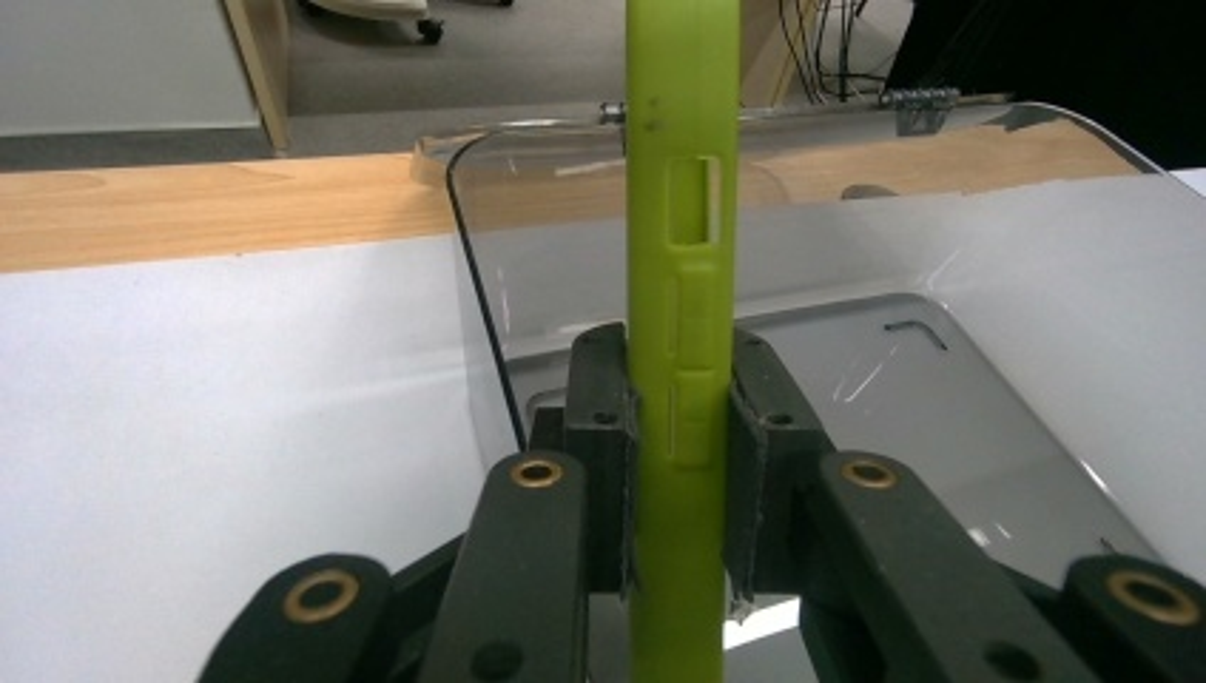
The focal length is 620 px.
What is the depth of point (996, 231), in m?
0.29
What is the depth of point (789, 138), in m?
0.20
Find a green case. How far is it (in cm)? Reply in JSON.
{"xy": [681, 286], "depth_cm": 8.8}
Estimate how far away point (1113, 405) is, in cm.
23.0
